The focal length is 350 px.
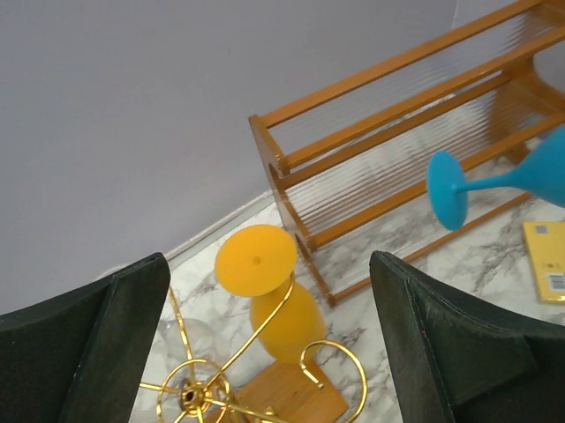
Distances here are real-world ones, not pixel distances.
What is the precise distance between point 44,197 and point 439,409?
58.8cm

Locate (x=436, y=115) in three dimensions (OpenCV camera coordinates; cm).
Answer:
(26.6, -17.9, 60.7)

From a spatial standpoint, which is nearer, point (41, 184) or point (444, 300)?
point (444, 300)

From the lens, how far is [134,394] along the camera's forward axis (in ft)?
0.373

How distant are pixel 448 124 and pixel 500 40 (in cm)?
28.5

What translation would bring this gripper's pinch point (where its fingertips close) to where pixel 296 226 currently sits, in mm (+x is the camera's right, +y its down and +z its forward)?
(23, -4, 364)

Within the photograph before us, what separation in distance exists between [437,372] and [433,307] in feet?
0.053

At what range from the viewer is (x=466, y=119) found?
79.5 centimetres

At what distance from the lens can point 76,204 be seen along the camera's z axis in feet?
1.796

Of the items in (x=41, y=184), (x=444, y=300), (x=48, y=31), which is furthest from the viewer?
(x=41, y=184)

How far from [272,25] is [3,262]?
1.849 feet

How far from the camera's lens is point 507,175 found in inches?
11.00

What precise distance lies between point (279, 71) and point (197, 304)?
453 millimetres

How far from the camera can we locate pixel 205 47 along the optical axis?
1.657 feet

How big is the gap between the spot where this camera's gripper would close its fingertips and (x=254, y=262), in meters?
0.162

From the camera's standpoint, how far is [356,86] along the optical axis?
0.478 metres

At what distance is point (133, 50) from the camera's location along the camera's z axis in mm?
454

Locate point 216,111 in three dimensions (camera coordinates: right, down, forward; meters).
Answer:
(-0.117, -0.178, 0.587)

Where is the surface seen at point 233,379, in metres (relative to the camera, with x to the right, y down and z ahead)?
(-0.086, 0.270, 0.569)

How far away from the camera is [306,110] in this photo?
47.0 centimetres

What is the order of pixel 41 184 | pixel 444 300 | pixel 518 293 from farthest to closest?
1. pixel 518 293
2. pixel 41 184
3. pixel 444 300

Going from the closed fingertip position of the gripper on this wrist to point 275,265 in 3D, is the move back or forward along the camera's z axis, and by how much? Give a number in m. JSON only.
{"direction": "forward", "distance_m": 0.151}

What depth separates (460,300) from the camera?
90mm

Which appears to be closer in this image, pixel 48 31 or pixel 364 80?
pixel 48 31

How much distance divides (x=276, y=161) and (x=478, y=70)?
0.296 m

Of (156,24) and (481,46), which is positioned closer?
(156,24)

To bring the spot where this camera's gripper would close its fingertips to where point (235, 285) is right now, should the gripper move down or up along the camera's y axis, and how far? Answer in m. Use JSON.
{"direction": "down", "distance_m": 0.040}
